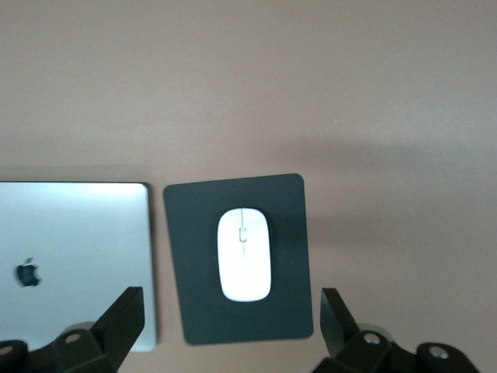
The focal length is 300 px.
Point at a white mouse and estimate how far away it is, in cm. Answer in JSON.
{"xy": [244, 256], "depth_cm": 34.9}
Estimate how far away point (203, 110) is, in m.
0.335
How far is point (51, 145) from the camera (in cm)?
34.3
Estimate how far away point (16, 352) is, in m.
0.096
